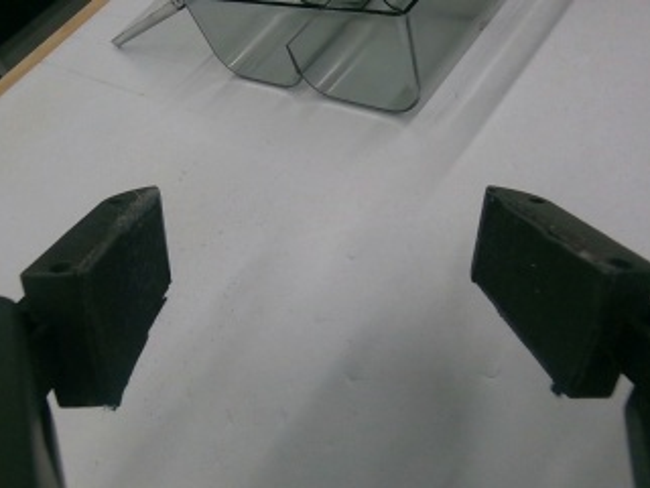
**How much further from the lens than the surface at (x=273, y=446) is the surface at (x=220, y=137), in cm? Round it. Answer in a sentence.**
The depth offset of the surface at (x=220, y=137) relative to the surface at (x=273, y=446) is 8 cm.

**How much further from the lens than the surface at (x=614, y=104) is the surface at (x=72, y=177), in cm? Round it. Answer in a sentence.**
The depth offset of the surface at (x=72, y=177) relative to the surface at (x=614, y=104) is 8 cm.

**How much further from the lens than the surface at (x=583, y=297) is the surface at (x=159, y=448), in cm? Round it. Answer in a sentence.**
The depth offset of the surface at (x=159, y=448) relative to the surface at (x=583, y=297) is 6 cm.

